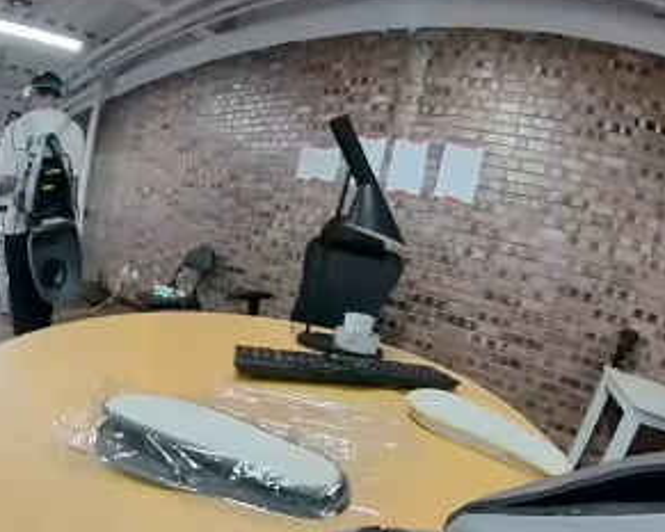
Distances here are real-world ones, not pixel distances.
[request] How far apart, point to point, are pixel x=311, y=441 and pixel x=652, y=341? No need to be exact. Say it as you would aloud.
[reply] One hundred seventy-six centimetres.
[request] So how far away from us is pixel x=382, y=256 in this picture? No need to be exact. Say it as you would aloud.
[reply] One hundred sixty-two centimetres.
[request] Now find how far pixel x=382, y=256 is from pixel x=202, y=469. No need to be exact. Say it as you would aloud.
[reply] One hundred forty-one centimetres.
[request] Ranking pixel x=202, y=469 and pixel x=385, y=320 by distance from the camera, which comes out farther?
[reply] Pixel x=385, y=320.
